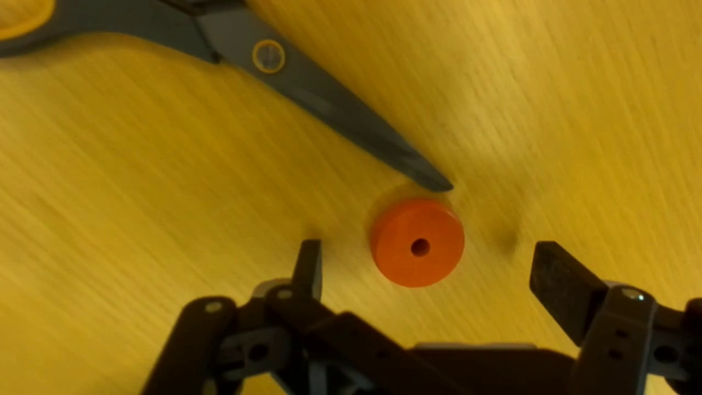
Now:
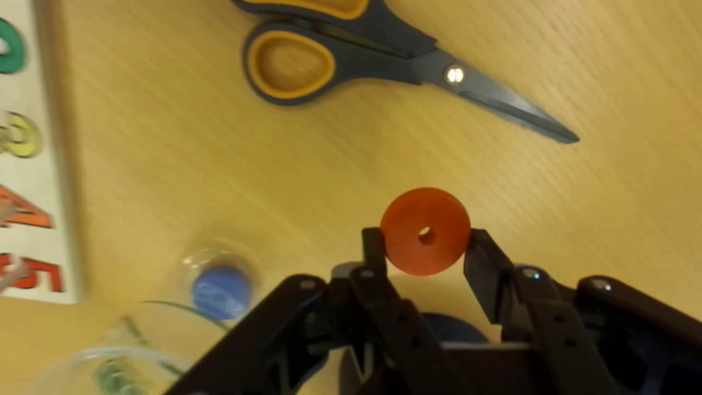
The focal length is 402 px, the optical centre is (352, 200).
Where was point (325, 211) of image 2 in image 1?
[61, 244]
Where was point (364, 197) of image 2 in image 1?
[129, 229]
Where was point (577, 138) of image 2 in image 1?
[449, 185]
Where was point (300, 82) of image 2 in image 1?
[3, 18]
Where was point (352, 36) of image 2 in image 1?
out of view
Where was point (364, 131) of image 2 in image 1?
[127, 124]
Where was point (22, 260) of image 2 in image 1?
out of view
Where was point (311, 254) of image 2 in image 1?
[38, 309]
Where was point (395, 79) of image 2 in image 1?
[170, 44]
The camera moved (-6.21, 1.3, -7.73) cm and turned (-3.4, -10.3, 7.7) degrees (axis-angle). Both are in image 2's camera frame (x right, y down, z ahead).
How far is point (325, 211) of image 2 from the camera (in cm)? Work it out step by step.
Same point in image 1: (61, 244)
Lens distortion: small
Corrected for the turn = (61, 244) rotated by (3.4, 10.3, -7.7) degrees = (167, 247)
Shift in x = 167 - 325 = -158 px
Pixels from centre = 167 - 352 = -185 px
Depth = (focal length * move right - pixels from centre * move ahead) / shift = (402 * (-6.21) - (-185) * (-7.73)) / (-158) = (-2496.42 - 1430.05) / (-158) = -3926.47 / (-158) = 24.9 cm
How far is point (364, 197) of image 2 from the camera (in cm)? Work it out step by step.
Same point in image 1: (129, 229)
Lens distortion: small
Corrected for the turn = (129, 229) rotated by (3.4, 10.3, -7.7) degrees = (220, 226)
Shift in x = 220 - 364 = -144 px
Pixels from centre = 220 - 352 = -132 px
Depth = (focal length * move right - pixels from centre * move ahead) / shift = (402 * (-6.21) - (-132) * (-7.73)) / (-144) = (-2496.42 - 1020.36) / (-144) = -3516.78 / (-144) = 24.4 cm
